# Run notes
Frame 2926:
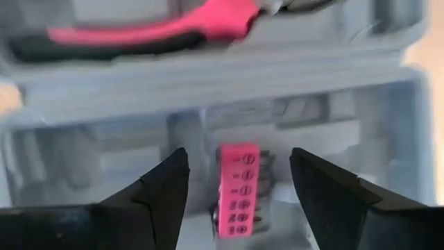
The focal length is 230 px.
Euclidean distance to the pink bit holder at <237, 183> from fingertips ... 0.4 inches
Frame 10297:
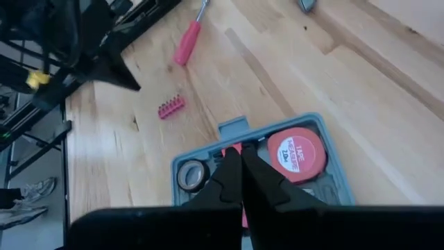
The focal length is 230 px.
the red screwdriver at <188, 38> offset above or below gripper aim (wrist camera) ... up by 2.4 inches
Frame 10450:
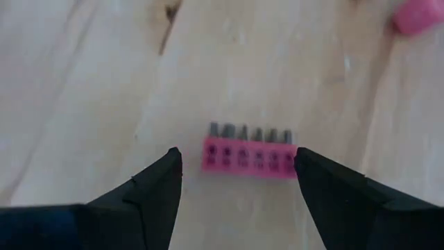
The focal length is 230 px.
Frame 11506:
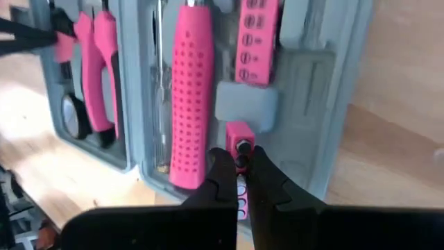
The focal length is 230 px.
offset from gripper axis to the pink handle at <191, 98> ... left by 1.1 inches / up by 1.0 inches
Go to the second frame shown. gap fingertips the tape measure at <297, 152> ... 5.9 inches
